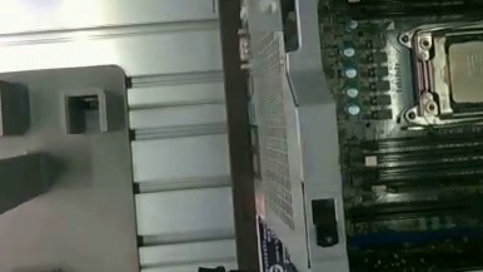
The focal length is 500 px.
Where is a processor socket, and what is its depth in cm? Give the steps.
Location: (471, 65)
Opposite edges: (467, 23), (474, 122)
Span in pixels = sqrt((474 - 467)^2 + (122 - 23)^2) = 99 px
True span ≈ 7.2 cm
Distance from the camera = focal length * true span / span in pixels = 500 * 7.2 / 99 = 36.4 cm
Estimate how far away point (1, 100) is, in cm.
33.0
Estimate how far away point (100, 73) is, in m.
0.369
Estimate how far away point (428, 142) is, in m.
0.358
